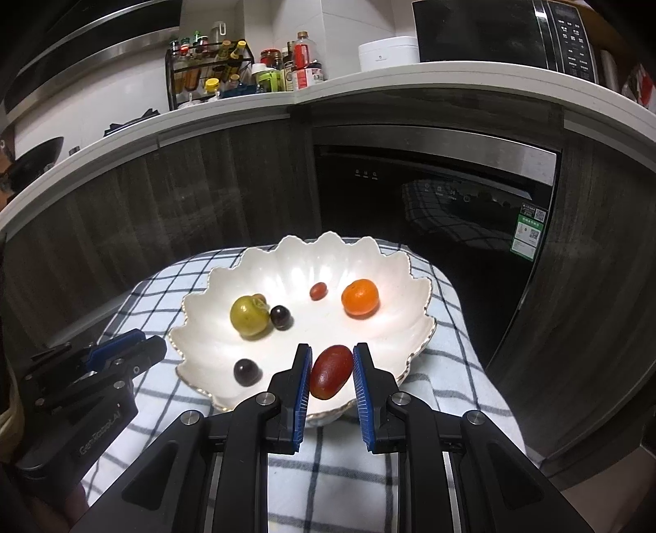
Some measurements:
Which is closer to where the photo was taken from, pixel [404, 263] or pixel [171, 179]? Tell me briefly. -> Going with pixel [404, 263].
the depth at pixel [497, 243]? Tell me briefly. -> The depth is 13.9 in.
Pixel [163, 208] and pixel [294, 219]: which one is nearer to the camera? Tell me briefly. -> That would be pixel [163, 208].
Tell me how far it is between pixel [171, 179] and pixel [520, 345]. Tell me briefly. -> I'd say 33.0 in.
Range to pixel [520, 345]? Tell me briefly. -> 14.7 in, roughly.
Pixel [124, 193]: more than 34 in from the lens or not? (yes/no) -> No.
